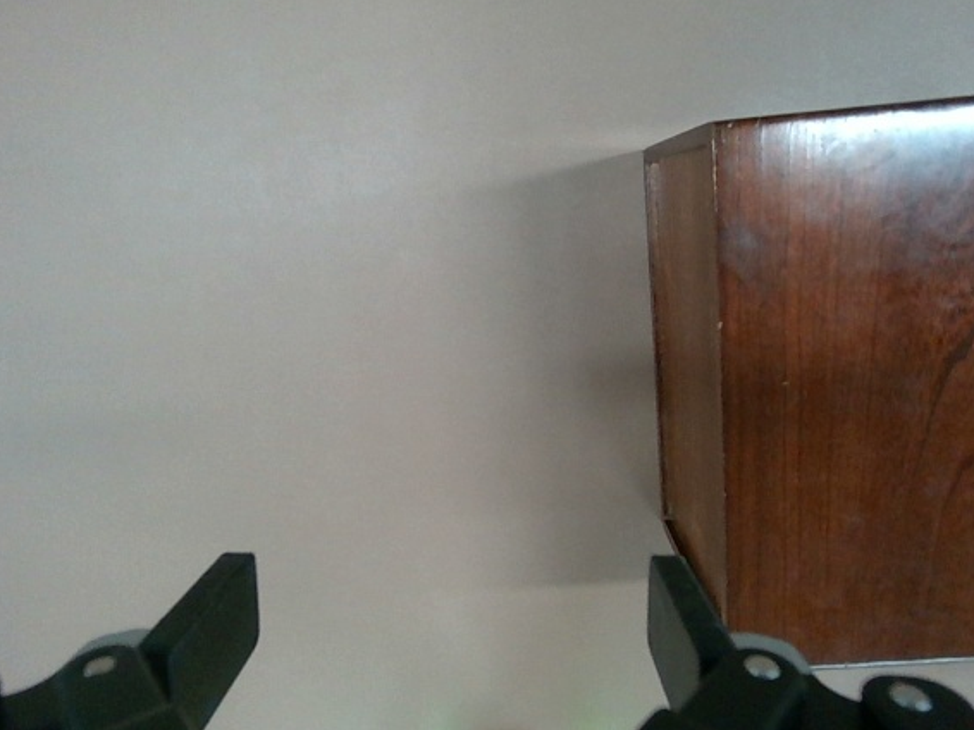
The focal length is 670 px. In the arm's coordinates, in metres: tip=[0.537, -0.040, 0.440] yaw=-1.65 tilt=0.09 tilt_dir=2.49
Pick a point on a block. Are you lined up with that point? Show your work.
Block: pixel (845, 253)
Spot straight below the gripper: (506, 325)
Error right in the picture ~ 0.199 m
Error up in the picture ~ 0.071 m
Picture right, in the arm's axes = (cos(yaw), sin(yaw)) = (cos(-1.65), sin(-1.65)) = (-0.079, -0.997)
Picture up, in the arm's axes = (-sin(yaw), cos(yaw)) = (0.997, -0.079)
Move = error right * picture right + error up * picture up = 0.199 * (-0.079, -0.997) + 0.071 * (0.997, -0.079) = (0.055, -0.204) m
Goal = tip + move = (0.537, -0.040) + (0.055, -0.204) = (0.592, -0.244) m
Distance to move = sqrt(0.055**2 + (-0.204)**2) = 0.211 m
Lined up (within 0.02 m)? 0.211 >= 0.02, so no
